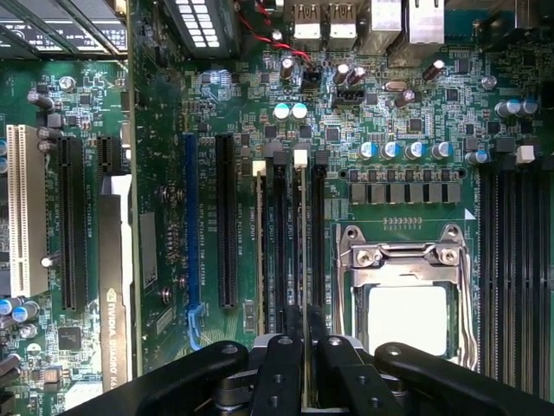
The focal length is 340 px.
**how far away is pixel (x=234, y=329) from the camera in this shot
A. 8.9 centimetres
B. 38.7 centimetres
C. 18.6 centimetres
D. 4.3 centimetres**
C

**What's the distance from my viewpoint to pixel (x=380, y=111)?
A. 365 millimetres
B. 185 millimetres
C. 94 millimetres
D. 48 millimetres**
B

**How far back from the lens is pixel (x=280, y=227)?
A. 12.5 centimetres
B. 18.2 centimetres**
B

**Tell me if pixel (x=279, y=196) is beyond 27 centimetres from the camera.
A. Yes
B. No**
B

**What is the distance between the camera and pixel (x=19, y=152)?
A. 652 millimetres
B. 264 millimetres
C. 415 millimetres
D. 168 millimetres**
D

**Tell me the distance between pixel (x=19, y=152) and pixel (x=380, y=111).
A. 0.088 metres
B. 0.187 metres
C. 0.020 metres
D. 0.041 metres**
B

